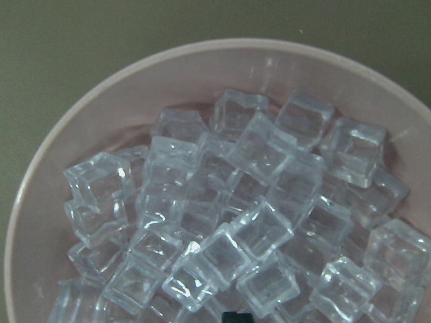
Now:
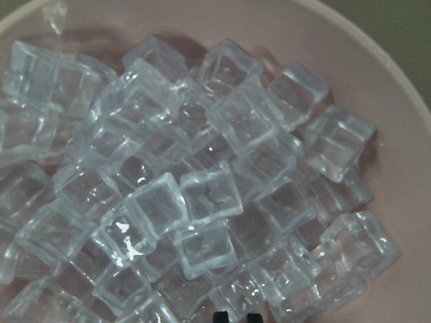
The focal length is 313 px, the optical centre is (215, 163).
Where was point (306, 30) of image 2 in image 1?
[292, 66]
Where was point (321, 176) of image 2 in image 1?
[350, 185]
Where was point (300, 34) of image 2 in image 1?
[289, 70]
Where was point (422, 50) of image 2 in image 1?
[427, 29]
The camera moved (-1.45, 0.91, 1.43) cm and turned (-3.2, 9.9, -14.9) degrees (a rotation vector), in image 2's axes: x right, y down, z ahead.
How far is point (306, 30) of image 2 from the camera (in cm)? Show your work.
Match in image 1: (292, 66)
Lens distortion: small
Corrected for the turn = (292, 66) rotated by (3.2, -9.9, 14.9) degrees = (262, 66)
Disparity in x = 262 - 306 = -44 px
Pixels from centre = 262 - 215 = 47 px
Depth = (focal length * move right - pixels from centre * move ahead) / disparity = (313 * (-1.45) - 47 * 1.43) / (-44) = (-453.85 - 67.21) / (-44) = -521.06 / (-44) = 11.8 cm
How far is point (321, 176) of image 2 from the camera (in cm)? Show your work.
Match in image 1: (350, 185)
Lens distortion: small
Corrected for the turn = (350, 185) rotated by (3.2, -9.9, 14.9) degrees = (283, 192)
Disparity in x = 283 - 321 = -38 px
Pixels from centre = 283 - 215 = 68 px
Depth = (focal length * move right - pixels from centre * move ahead) / disparity = (313 * (-1.45) - 68 * 1.43) / (-38) = (-453.85 - 97.24) / (-38) = -551.09 / (-38) = 14.5 cm
